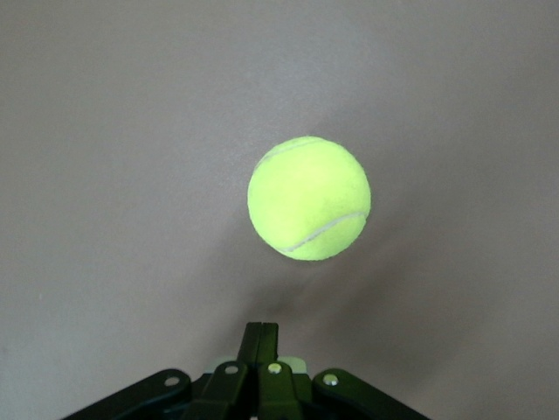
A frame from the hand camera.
Operator: Measure the width of the tennis ball at [309, 192] from the image. (Unit: millimeters) Return JSON.
Robot: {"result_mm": 64}
